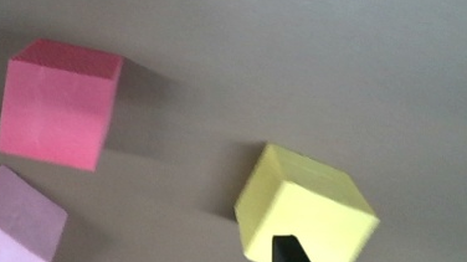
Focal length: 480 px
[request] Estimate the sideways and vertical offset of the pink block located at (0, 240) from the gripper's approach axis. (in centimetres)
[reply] Move 9.1 centimetres left and 6.6 centimetres down.
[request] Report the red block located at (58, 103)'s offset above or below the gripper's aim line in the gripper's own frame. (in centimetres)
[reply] Go 2.6 centimetres up.
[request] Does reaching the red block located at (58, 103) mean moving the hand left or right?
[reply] Left.
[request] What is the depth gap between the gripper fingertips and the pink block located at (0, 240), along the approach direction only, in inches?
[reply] 5.3 inches more.
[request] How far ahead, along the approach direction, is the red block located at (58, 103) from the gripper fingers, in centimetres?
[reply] About 11.6 centimetres, forward only.
